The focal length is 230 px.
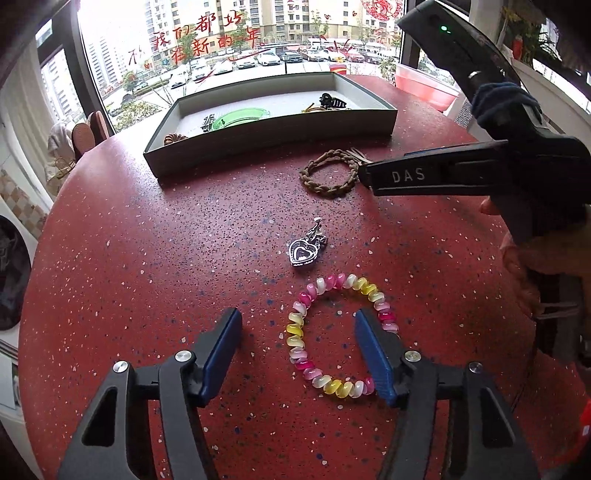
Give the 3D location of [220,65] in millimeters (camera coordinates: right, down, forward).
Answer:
(-1485, -3592, 3101)

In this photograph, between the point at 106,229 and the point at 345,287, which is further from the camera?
the point at 106,229

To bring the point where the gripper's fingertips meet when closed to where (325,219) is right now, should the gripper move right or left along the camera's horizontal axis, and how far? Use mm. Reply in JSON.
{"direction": "right", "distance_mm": 21}

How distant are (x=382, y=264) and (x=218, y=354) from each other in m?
0.114

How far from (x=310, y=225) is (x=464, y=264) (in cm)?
12.5

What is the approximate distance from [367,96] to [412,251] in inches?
9.90

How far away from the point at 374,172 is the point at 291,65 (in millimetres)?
4581

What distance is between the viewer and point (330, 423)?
94 millimetres

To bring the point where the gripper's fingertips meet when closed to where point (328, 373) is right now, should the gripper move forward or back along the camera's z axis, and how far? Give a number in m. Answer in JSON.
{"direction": "back", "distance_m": 0.021}

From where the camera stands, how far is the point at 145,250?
15.9 cm

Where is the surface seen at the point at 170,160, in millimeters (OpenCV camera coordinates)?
(-134, -97, 198)

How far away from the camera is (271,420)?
0.315 feet

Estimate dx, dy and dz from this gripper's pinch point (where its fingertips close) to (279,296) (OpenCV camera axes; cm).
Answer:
(-1.1, -0.8, 0.6)

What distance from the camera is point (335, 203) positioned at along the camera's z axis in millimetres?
177

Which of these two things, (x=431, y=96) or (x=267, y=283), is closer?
(x=267, y=283)

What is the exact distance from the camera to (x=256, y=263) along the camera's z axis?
0.150 metres

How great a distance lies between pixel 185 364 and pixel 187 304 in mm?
73

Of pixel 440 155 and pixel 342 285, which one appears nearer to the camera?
pixel 440 155

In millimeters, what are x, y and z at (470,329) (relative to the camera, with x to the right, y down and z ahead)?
(116, 52, 115)

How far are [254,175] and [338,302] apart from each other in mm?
137

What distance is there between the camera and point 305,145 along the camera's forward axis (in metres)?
0.226

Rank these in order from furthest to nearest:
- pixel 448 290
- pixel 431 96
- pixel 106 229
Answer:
pixel 431 96 > pixel 106 229 > pixel 448 290

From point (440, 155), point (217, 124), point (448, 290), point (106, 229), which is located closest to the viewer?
point (440, 155)

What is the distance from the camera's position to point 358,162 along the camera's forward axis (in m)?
0.206

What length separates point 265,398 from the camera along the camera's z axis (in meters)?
0.103

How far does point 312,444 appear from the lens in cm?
8.8

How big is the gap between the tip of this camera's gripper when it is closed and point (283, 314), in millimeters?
8
